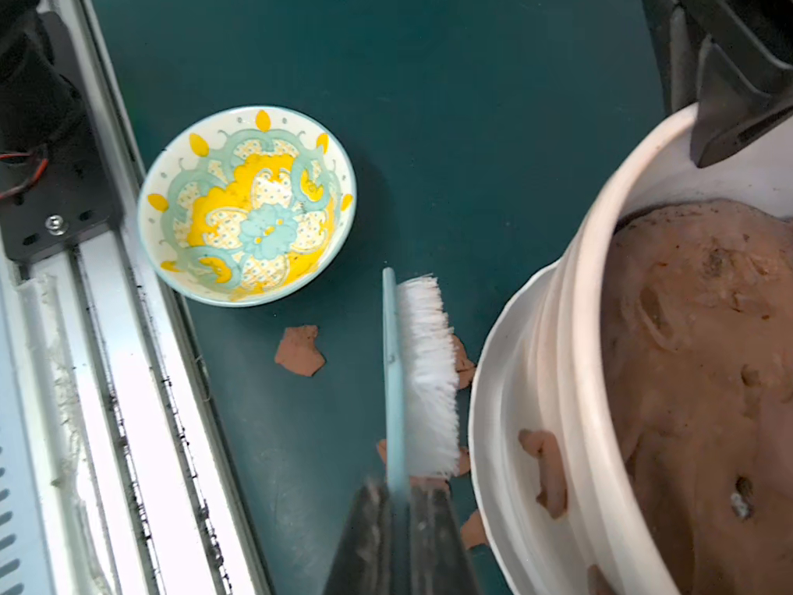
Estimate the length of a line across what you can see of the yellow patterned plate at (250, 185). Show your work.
True span ≈ 12.8 cm
Edge pixels: (144, 247), (350, 164)
Span in pixels = √((350 - 144)² + (247 - 164)²) = 222 px
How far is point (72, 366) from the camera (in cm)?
32.0
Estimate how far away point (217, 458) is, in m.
0.299
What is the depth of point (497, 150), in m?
0.385
